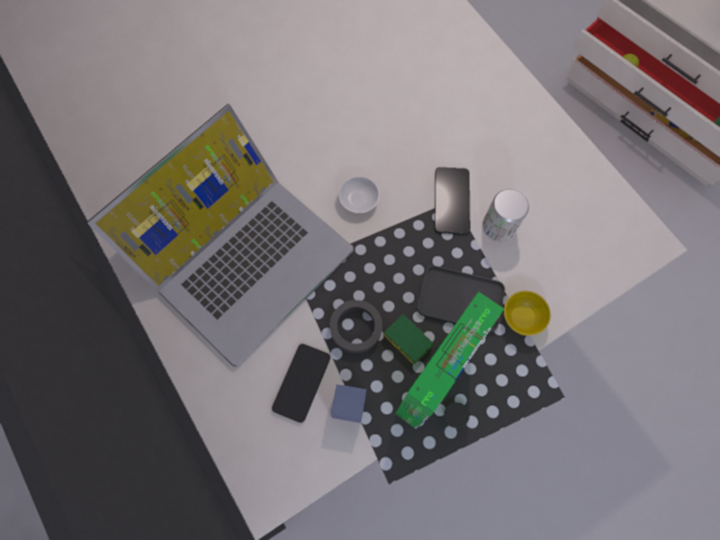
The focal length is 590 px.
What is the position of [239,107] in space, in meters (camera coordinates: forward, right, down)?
(1.384, -0.282, -0.381)

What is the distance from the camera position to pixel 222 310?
120.2 cm

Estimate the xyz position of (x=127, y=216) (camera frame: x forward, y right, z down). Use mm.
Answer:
(1107, -436, -100)

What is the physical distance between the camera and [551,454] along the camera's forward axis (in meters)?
1.818

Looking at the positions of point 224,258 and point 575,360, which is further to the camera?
point 575,360

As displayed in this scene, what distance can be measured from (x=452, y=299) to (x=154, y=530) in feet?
2.343

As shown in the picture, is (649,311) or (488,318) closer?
(488,318)

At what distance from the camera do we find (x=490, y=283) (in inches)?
48.66

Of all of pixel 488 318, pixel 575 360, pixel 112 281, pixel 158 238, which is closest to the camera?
pixel 488 318

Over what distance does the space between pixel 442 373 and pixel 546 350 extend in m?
1.151

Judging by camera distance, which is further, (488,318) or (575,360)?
(575,360)

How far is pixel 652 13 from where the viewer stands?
6.276ft

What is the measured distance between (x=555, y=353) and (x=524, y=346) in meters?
0.802

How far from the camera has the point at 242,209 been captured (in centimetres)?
126.9

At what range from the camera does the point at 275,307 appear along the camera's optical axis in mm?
1206

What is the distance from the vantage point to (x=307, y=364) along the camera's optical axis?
117.2 centimetres

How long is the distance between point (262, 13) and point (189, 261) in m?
0.679

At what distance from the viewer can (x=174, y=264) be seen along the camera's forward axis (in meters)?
1.213

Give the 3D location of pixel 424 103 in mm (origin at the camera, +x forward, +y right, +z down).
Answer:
(1392, 152, -394)

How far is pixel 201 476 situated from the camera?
1.113 metres

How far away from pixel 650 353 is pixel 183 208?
61.12 inches

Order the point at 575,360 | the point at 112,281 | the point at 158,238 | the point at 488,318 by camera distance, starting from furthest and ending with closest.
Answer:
the point at 575,360 > the point at 112,281 > the point at 158,238 > the point at 488,318

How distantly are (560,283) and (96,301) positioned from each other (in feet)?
3.041
